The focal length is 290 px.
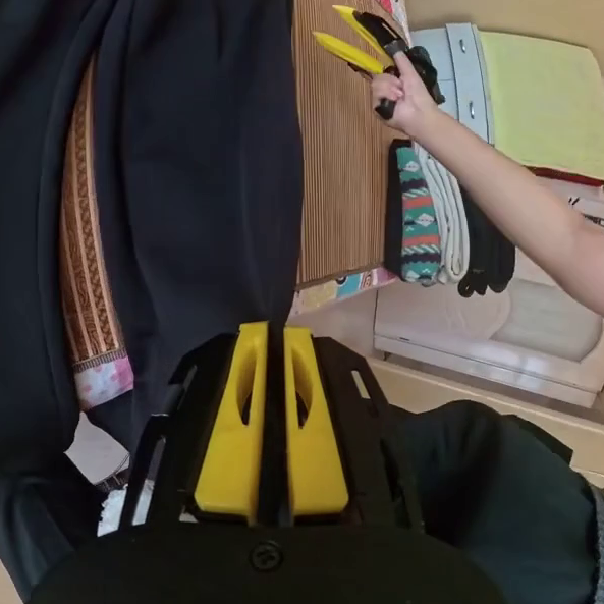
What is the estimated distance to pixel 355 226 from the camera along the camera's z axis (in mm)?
513

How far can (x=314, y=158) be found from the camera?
0.39 meters

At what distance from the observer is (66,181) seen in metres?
0.15

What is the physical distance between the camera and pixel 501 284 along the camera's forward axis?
56.5 cm

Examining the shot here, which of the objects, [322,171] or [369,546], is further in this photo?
[322,171]

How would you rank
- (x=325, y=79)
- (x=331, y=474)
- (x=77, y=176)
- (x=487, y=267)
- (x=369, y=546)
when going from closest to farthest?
1. (x=369, y=546)
2. (x=331, y=474)
3. (x=77, y=176)
4. (x=325, y=79)
5. (x=487, y=267)

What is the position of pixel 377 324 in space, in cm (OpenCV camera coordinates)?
(60.7, 17.2, 225.3)

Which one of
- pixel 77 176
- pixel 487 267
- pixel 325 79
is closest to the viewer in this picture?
pixel 77 176

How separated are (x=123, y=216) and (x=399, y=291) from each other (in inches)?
83.32

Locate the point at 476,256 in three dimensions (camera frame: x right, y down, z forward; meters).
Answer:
(0.373, -0.104, 0.552)

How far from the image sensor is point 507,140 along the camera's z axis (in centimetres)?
121.7

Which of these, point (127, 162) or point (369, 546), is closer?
point (369, 546)

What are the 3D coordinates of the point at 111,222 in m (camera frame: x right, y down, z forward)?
(-0.133, -0.059, 0.171)

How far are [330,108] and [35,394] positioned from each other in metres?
0.51

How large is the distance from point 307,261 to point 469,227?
1.308 ft

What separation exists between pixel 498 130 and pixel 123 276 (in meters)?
1.85

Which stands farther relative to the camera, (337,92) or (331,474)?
(337,92)

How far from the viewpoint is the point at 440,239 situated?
0.58 metres

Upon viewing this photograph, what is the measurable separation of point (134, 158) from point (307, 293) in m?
0.29

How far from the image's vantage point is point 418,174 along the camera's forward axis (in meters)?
0.58

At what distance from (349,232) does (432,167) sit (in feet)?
0.93

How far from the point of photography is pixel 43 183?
0.419 ft

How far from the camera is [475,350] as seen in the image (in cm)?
196.9
